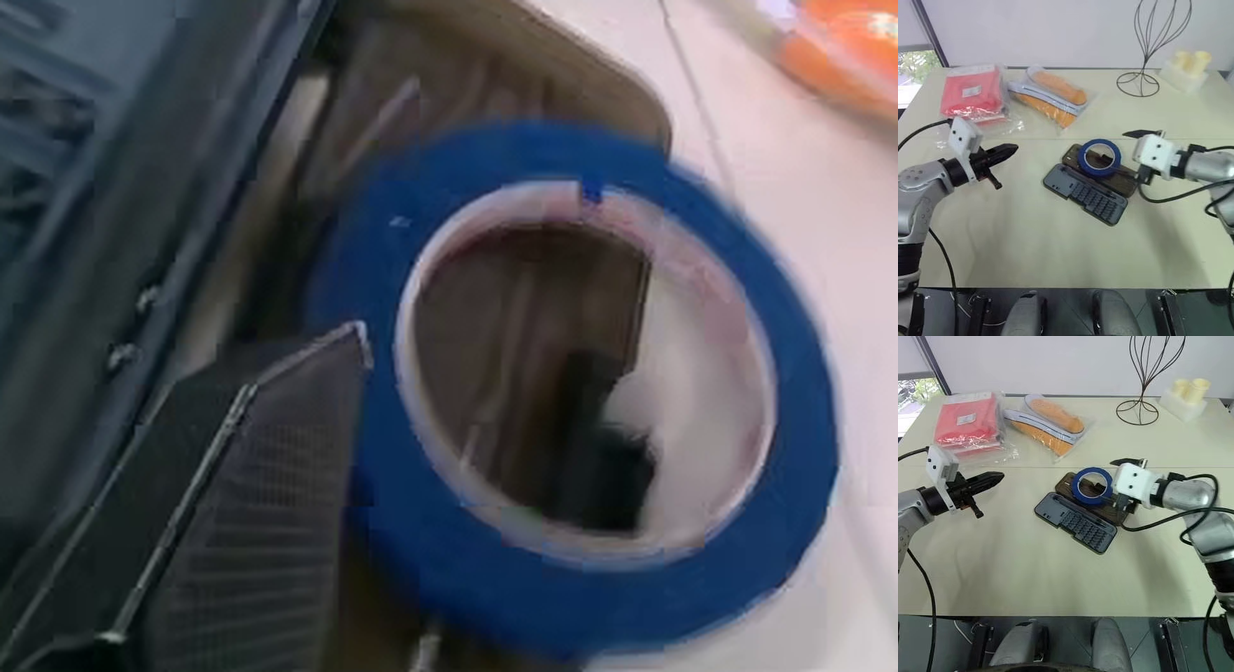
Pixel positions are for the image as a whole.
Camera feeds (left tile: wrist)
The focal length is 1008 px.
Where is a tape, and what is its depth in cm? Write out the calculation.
Pixel: (609, 177)
Edge pixels: (511, 124), (647, 651)
Span in pixels = √((647 − 511)² + (651 − 124)²) = 544 px
True span ≈ 11.2 cm
Depth = focal length × true span ÷ span in pixels = 1008 × 11.2 ÷ 544 = 20.8 cm
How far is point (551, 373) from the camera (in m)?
0.218
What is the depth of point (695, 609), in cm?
18.5
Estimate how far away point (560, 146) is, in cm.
22.3
